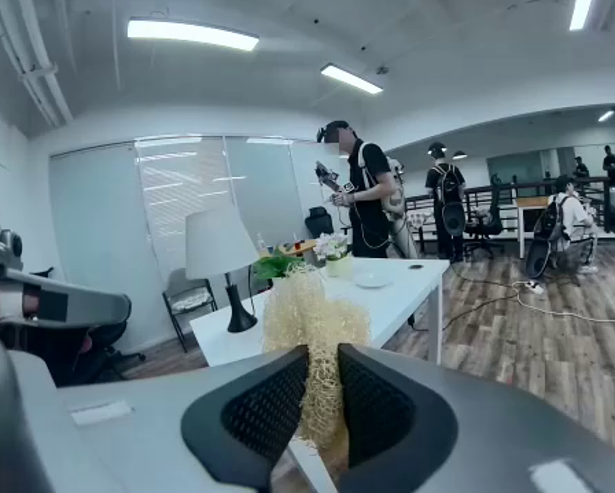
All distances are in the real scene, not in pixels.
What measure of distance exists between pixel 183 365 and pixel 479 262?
368.6 cm

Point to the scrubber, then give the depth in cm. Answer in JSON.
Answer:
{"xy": [308, 337], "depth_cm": 10.5}

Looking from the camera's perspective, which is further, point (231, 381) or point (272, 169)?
point (272, 169)

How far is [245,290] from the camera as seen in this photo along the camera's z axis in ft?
8.673

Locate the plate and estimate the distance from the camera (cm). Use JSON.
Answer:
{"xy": [371, 282], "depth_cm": 76.5}

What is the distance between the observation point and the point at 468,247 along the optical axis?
268.6 centimetres

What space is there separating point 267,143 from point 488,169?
4.022 m

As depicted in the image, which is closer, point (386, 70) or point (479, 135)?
point (386, 70)

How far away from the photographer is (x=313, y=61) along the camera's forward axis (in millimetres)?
2491

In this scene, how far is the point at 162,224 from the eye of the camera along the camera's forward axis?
2119mm

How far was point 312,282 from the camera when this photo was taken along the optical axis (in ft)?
0.403

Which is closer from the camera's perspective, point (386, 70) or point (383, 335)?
point (383, 335)

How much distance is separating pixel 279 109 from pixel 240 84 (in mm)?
701

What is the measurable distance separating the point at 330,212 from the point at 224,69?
110.84 inches

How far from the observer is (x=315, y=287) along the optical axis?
4.74 inches

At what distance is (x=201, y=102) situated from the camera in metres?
2.234

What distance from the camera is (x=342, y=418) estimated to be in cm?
9.5

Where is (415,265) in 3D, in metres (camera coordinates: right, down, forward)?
(0.468, 0.085, 0.827)

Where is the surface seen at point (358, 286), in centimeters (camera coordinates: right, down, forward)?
(19.5, 15.3, 76.7)
